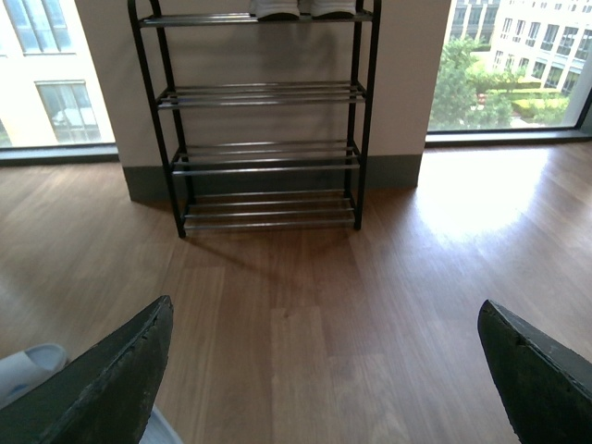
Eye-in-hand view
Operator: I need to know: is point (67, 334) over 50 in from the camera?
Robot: No
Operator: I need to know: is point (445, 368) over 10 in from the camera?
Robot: Yes
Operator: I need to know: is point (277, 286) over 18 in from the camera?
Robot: Yes
